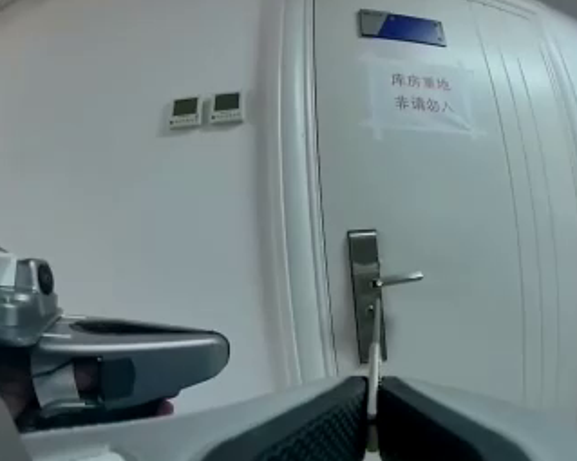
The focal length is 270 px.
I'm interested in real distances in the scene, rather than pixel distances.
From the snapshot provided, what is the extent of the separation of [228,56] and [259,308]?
0.65 meters

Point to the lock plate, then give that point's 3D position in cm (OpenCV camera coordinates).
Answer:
(366,291), at (17.7, 14.6, 61.3)

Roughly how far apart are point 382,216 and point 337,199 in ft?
0.38

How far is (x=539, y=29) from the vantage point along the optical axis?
2.077 ft

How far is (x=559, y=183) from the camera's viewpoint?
577mm

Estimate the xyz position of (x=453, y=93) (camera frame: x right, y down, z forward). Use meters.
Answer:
(0.448, -0.410, 0.642)

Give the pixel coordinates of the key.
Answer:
[375,351]

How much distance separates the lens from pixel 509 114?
61.8 cm

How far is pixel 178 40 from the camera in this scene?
71.3 cm

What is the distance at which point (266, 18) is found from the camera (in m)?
0.70

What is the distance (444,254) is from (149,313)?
735 millimetres

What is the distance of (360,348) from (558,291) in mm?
638

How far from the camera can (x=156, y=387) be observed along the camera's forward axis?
137 millimetres

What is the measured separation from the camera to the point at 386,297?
24.04 inches

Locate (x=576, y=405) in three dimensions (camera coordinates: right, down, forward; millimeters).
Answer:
(930, 629, 491)

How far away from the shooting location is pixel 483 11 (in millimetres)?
663

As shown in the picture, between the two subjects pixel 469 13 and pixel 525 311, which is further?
pixel 469 13

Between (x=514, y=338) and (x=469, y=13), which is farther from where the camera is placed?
(x=469, y=13)
